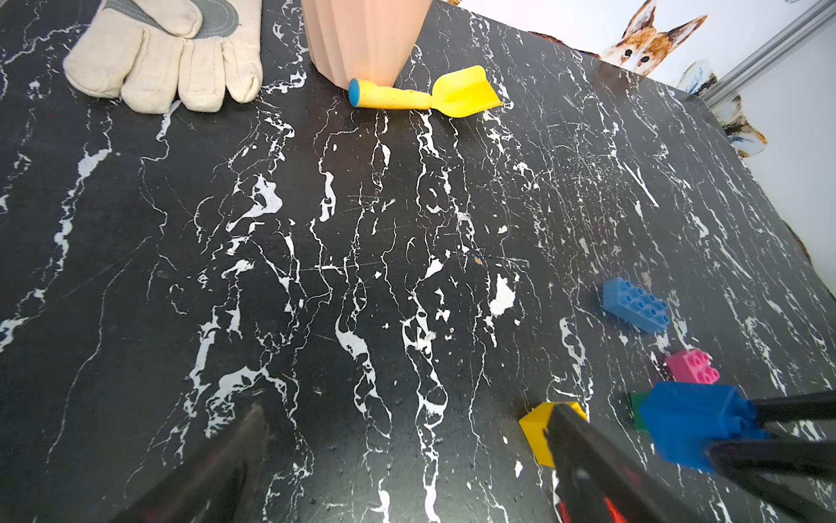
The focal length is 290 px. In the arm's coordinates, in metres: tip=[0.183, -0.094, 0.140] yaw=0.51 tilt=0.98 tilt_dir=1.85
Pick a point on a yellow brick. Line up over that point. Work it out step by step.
Yellow brick: at (536, 426)
Spot straight below the gripper: (349, 417)
Gap right in the picture ≈ 0.145 m
Gap up in the picture ≈ -0.007 m
Picture right, in the arm's axes = (cos(yaw), sin(yaw)) = (cos(0.51), sin(0.51)) = (0.873, 0.488)
Picture up, in the arm's axes = (-sin(yaw), cos(yaw)) = (-0.488, 0.873)
Move = gap right × picture right + gap up × picture up = 0.145 × (0.873, 0.488) + (-0.007) × (-0.488, 0.873) = (0.130, 0.065) m
Goal = tip + move = (0.183, -0.094) + (0.130, 0.065) = (0.313, -0.029) m
Length of the move = √(0.130² + 0.065²) = 0.145 m
Lined up to begin with (within 0.02 m)? 0.145 ≥ 0.02, so no
